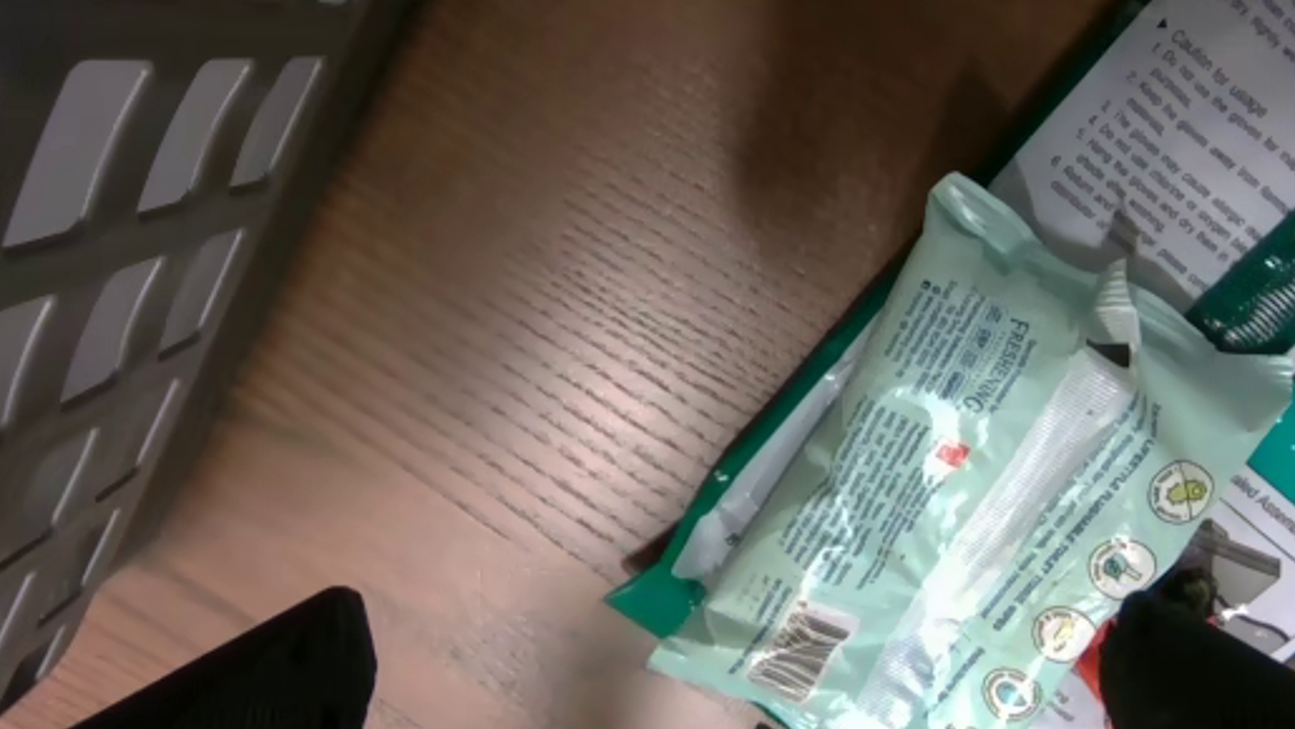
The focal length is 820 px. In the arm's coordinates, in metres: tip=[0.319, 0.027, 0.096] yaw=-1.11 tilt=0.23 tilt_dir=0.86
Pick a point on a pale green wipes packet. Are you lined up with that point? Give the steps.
Pale green wipes packet: at (989, 498)
Where the gripper would land: (766, 378)
Offset right in the image ~ 0.047 m
Offset up in the image ~ -0.013 m
Image right, in the arm's axes = (cos(yaw), sin(yaw)) = (cos(-1.11), sin(-1.11)) = (0.445, -0.896)
Image up, in the arm's axes = (-sin(yaw), cos(yaw)) = (0.896, 0.445)
Move = offset right * image right + offset up * image up = 0.047 * (0.445, -0.896) + (-0.013) * (0.896, 0.445) = (0.009, -0.048) m
New position = tip + move = (0.319, 0.027) + (0.009, -0.048) = (0.328, -0.021) m
Length of the move = sqrt(0.009**2 + (-0.048)**2) = 0.049 m
Lined up (within 0.02 m)? 0.049 >= 0.02, so no
